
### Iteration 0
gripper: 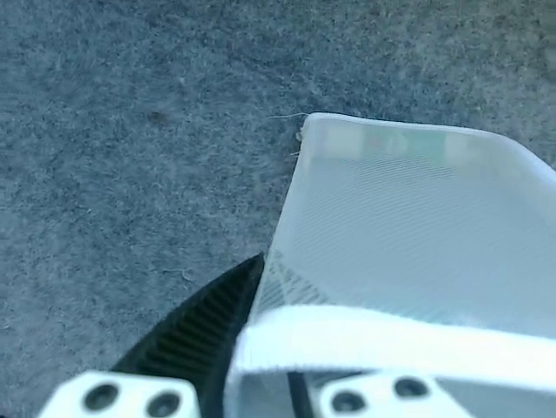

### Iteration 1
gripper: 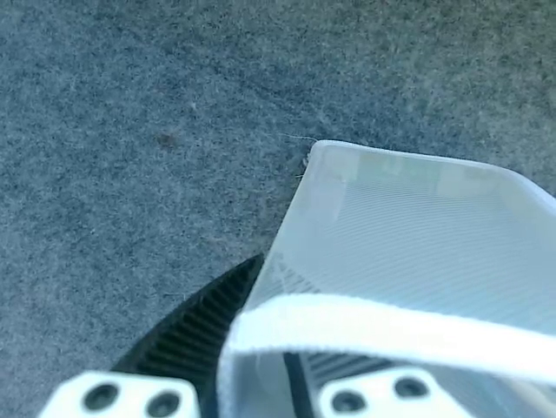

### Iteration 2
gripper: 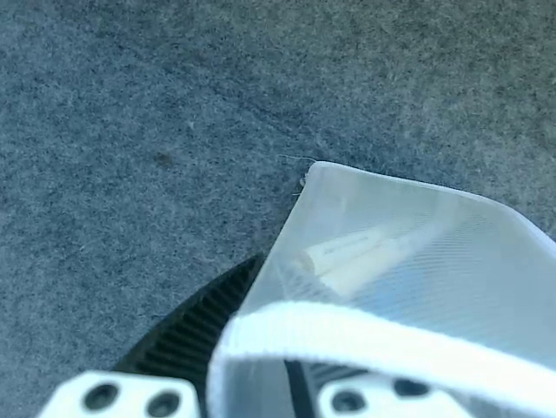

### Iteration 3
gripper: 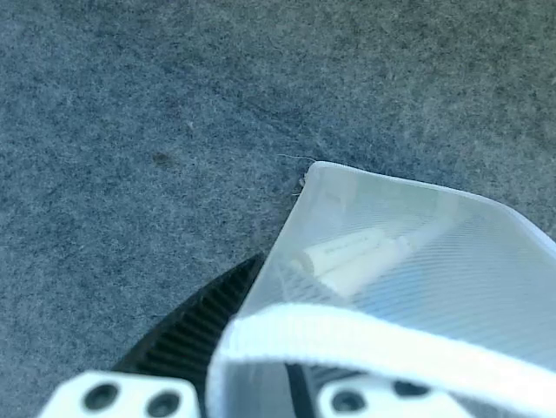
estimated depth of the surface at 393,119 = 23.0 cm
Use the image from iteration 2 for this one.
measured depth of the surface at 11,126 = 23.2 cm
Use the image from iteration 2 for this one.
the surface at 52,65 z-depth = 23.0 cm
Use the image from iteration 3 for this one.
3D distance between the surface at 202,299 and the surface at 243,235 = 12.8 cm
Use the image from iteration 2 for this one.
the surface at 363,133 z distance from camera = 23.0 cm
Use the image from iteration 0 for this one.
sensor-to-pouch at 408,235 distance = 23.0 cm
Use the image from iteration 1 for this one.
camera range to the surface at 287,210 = 23.5 cm
